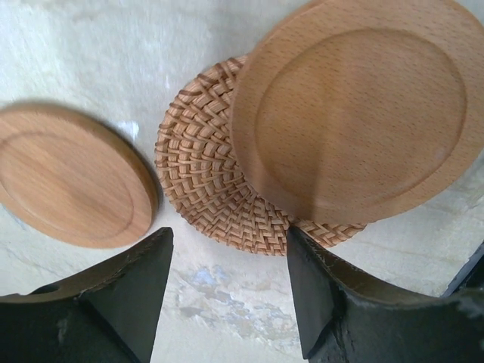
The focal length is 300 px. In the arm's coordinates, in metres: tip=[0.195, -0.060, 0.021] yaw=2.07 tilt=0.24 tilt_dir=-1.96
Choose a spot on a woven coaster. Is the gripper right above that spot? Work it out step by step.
Woven coaster: at (207, 188)
Spot straight below the gripper: (230, 230)
Offset right in the image: about -0.010 m
Offset up in the image: about 0.025 m
Image right, in the arm's axes = (cos(yaw), sin(yaw)) = (cos(2.07), sin(2.07)) = (-0.479, 0.878)
Image up, in the arm's axes = (-sin(yaw), cos(yaw)) = (-0.878, -0.479)
Move = offset right * image right + offset up * image up = -0.010 * (-0.479, 0.878) + 0.025 * (-0.878, -0.479) = (-0.017, -0.021) m
Target = tip + move = (0.195, -0.060) + (-0.017, -0.021) = (0.178, -0.081) m
Length of the move = sqrt((-0.017)^2 + (-0.021)^2) = 0.027 m
Lined up (within 0.02 m)? 0.027 >= 0.02, so no
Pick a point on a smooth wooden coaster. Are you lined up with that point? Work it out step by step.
Smooth wooden coaster: at (74, 181)
Spot straight below the gripper: (230, 230)
Offset right in the image: about -0.078 m
Offset up in the image: about 0.021 m
Image right, in the arm's axes = (cos(yaw), sin(yaw)) = (cos(2.07), sin(2.07)) = (-0.479, 0.878)
Image up, in the arm's axes = (-sin(yaw), cos(yaw)) = (-0.878, -0.479)
Move = offset right * image right + offset up * image up = -0.078 * (-0.479, 0.878) + 0.021 * (-0.878, -0.479) = (0.019, -0.079) m
Target = tip + move = (0.195, -0.060) + (0.019, -0.079) = (0.214, -0.139) m
Length of the move = sqrt(0.019^2 + (-0.079)^2) = 0.081 m
Lined up (within 0.02 m)? 0.081 >= 0.02, so no
